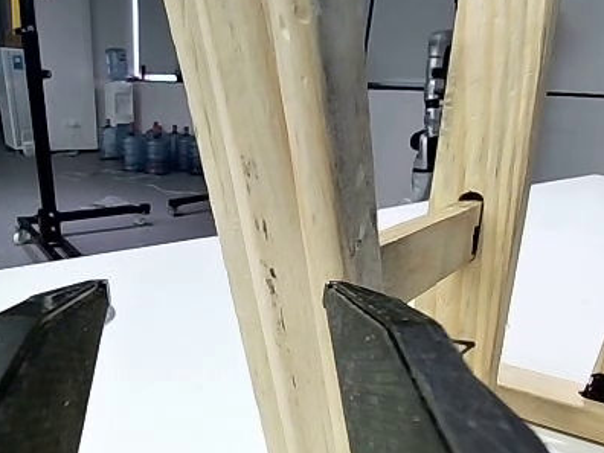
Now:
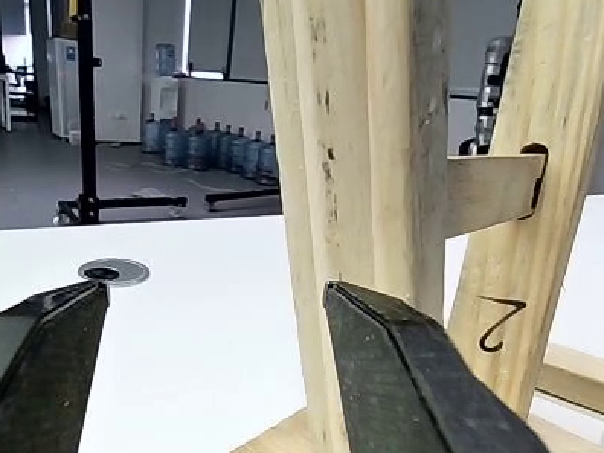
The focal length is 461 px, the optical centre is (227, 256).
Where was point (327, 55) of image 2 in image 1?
[260, 190]
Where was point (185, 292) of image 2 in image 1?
[152, 330]
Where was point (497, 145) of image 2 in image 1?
[437, 197]
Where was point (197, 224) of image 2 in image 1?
[163, 251]
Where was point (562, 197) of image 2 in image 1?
[499, 244]
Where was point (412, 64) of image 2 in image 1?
[339, 205]
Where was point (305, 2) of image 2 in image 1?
[235, 142]
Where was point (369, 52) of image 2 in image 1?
[299, 192]
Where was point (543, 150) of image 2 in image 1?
[479, 198]
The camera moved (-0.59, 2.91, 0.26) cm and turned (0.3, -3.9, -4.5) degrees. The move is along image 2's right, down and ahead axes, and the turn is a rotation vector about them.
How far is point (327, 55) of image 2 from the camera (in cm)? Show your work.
Same point in image 1: (260, 190)
Lens distortion: small
Without the rotation = (260, 190) rotated by (-0.3, 3.9, 4.5) degrees = (297, 196)
Disparity in y = 196 - 55 = 141 px
Pixels from centre = 196 - 256 = -60 px
Depth = (focal length * move down - pixels from centre * move ahead) / disparity = (461 * 2.91 - (-60) * 0.26) / 141 = (1341.51 - (-15.6)) / 141 = 1357.11 / 141 = 9.6 cm
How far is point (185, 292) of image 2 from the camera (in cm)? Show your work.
Same point in image 1: (152, 330)
Lens distortion: small
Without the rotation = (152, 330) rotated by (-0.3, 3.9, 4.5) degrees = (178, 327)
Disparity in y = 327 - 292 = 35 px
Pixels from centre = 327 - 256 = 71 px
Depth = (focal length * move down - pixels from centre * move ahead) / disparity = (461 * 2.91 - 71 * 0.26) / 35 = (1341.51 - 18.46) / 35 = 1323.05 / 35 = 37.8 cm
